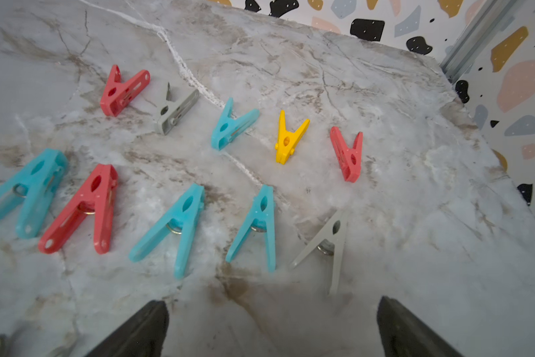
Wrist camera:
Compute the x-y correction (end-effector frame, no approach) needed to point the gripper at the grey clothespin @ 171,108.
[A] right: 87 millimetres and up: 56 millimetres
[B] right: 87 millimetres and down: 56 millimetres
[C] left: 87 millimetres and down: 56 millimetres
[D] left: 87 millimetres and up: 56 millimetres
-> D
How far sideways must you move the gripper to be aligned with the teal clothespin @ 29,189?
[A] right: 144 millimetres
[B] left: 144 millimetres
-> B
What left/right and up/down correction puts the glossy red clothespin @ 93,199 dead ahead of the jaws?
[A] left: 109 millimetres and down: 20 millimetres
[B] right: 109 millimetres and down: 20 millimetres
[C] left: 109 millimetres and up: 20 millimetres
[D] right: 109 millimetres and up: 20 millimetres
-> C
